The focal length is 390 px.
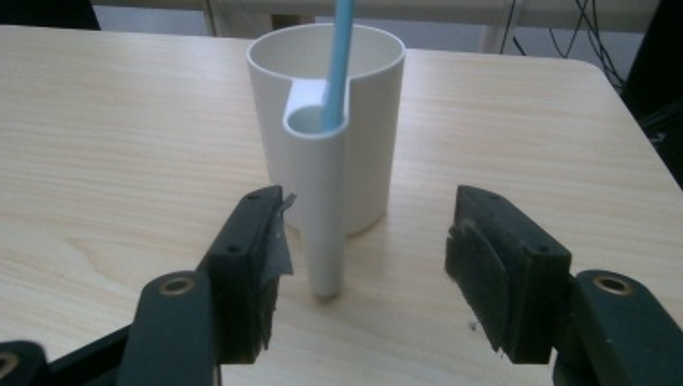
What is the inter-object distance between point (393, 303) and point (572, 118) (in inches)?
9.56

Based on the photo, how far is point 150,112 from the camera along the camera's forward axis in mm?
344

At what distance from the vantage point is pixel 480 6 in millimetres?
1407

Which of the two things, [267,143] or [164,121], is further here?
[164,121]

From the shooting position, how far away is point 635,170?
0.893 feet

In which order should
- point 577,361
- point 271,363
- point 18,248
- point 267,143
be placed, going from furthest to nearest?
point 18,248 → point 267,143 → point 271,363 → point 577,361

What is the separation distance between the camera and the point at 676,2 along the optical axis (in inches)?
39.14

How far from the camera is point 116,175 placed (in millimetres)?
276

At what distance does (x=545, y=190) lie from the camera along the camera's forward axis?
0.847 ft

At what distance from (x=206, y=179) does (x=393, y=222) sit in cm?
13.4

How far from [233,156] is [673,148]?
4.317ft

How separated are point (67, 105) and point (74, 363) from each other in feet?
1.248

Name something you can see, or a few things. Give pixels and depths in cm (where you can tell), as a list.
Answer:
- white cup (361, 116): 17.2 cm
- blue stick (339, 45)

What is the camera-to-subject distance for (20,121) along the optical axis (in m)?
0.336

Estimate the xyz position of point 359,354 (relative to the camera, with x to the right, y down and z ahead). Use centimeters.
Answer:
(0.8, 7.2, 17.6)

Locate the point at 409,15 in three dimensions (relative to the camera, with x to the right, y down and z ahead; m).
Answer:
(0.259, -0.675, 1.482)

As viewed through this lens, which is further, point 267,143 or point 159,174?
point 159,174

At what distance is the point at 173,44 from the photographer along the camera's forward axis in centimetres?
47.7
